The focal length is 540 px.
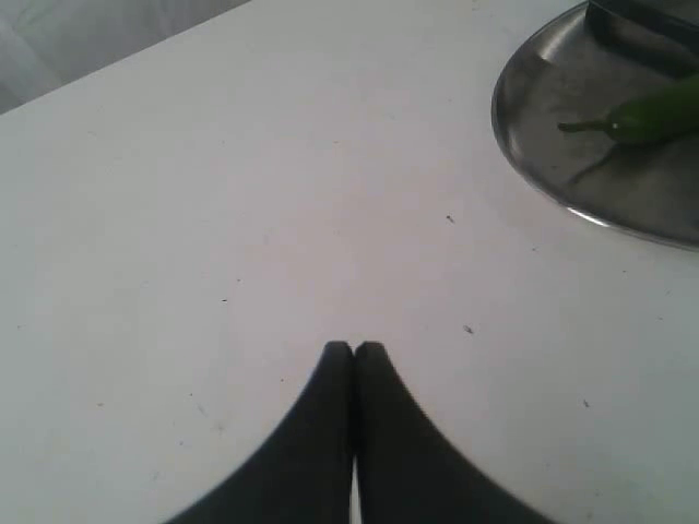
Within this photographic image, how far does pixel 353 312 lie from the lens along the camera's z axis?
27.0cm

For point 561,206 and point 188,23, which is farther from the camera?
point 188,23

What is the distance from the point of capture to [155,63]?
0.624 m

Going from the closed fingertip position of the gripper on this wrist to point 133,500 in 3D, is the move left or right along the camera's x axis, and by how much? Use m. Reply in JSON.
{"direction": "left", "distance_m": 0.094}

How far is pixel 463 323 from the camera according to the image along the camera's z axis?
0.246 metres

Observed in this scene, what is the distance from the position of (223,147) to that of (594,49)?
278 mm

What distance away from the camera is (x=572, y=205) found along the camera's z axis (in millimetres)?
274

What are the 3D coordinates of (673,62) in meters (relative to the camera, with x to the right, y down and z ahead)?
(0.194, -0.105, 0.325)

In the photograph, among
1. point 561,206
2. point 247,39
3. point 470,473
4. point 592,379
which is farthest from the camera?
point 247,39

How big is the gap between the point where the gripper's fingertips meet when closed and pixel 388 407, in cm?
3.3

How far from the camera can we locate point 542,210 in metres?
0.280

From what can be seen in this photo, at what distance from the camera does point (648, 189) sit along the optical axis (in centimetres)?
26.7

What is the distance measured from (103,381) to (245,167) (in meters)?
0.179

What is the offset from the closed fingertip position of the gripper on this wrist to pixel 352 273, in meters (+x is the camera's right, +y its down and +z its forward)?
(0.000, -0.013, 0.171)

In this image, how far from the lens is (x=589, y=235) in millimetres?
260

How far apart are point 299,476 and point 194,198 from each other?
13.68 inches

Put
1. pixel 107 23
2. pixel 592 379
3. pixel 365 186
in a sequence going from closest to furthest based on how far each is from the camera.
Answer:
pixel 592 379 → pixel 365 186 → pixel 107 23

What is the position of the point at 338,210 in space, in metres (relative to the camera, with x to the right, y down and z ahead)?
(-0.007, -0.017, 0.333)

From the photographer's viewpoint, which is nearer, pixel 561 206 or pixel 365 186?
pixel 561 206

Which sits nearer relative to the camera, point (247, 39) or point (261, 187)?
point (261, 187)

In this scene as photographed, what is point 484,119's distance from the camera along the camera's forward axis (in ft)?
1.150

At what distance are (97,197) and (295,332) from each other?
25.5 centimetres

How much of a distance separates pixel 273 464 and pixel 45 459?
0.251m

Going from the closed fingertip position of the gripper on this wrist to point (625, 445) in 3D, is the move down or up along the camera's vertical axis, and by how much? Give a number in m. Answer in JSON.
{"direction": "down", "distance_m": 0.041}

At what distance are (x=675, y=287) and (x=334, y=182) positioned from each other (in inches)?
7.96

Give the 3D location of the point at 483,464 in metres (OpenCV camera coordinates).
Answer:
(0.050, 0.084, 0.200)

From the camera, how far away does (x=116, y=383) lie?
0.939ft
